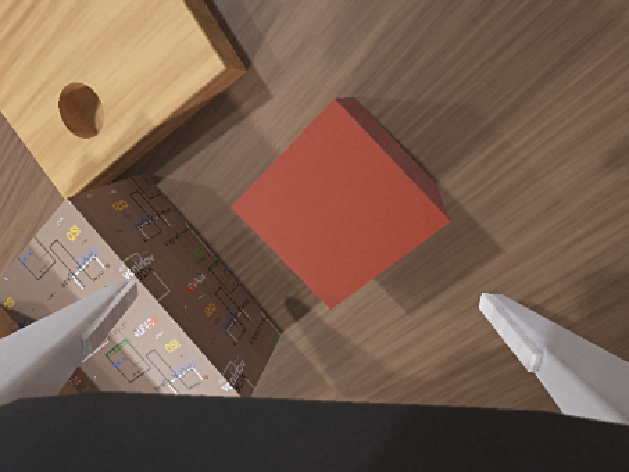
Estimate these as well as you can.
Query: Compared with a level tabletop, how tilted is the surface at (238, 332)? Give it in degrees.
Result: 90°
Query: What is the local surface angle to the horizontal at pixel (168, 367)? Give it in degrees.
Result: 0°
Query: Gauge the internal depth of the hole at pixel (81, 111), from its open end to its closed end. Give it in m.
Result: 0.011 m
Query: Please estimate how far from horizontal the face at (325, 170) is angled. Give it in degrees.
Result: 0°
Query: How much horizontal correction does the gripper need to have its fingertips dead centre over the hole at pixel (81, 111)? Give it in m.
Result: 0.110 m
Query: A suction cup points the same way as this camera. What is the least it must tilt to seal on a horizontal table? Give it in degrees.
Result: 24°
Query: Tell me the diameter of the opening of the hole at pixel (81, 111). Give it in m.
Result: 0.021 m
